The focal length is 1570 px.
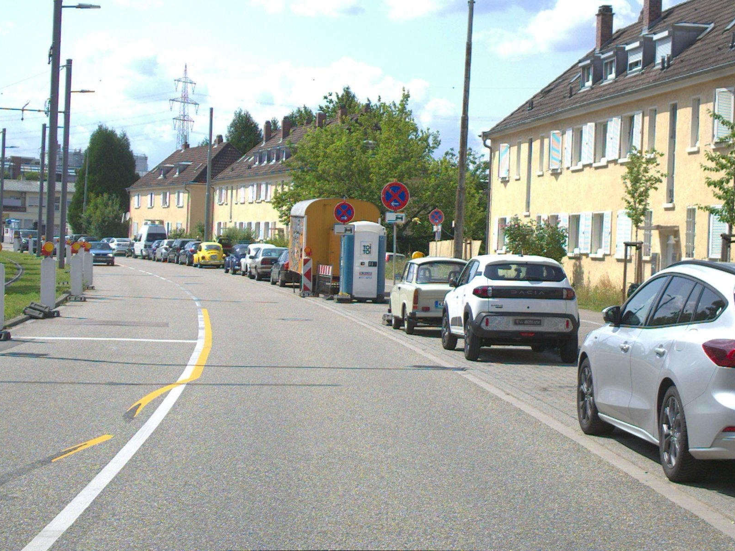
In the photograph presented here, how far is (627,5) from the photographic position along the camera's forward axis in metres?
61.8

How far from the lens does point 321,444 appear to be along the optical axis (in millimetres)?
12231

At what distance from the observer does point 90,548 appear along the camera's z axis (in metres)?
8.04

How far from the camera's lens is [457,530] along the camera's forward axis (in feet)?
28.6

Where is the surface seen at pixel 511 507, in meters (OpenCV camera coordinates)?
(0.87, 1.39, 9.51)

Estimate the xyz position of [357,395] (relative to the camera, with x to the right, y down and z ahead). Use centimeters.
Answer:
(-10, 123, 1616)

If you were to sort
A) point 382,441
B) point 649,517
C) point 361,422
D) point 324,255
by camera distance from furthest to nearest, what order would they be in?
point 324,255 > point 361,422 > point 382,441 > point 649,517

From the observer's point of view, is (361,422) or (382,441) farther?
(361,422)

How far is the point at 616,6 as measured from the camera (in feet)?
203

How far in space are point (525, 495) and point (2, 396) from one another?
7180mm

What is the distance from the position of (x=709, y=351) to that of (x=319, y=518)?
281cm

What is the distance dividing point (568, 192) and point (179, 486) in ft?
153

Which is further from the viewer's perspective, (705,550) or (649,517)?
(649,517)

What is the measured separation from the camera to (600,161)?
51.8 metres

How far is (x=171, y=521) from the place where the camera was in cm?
880

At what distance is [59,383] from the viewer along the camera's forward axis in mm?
17050

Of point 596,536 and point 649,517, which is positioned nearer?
point 596,536

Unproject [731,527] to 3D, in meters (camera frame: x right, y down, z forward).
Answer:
(2.05, 1.42, 8.93)

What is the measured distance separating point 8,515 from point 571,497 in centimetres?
343

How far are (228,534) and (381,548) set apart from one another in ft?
2.77

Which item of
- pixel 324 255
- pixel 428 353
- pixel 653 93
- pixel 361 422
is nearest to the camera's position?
pixel 361 422

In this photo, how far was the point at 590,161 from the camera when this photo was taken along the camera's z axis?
5311 centimetres

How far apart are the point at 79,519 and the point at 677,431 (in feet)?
13.3
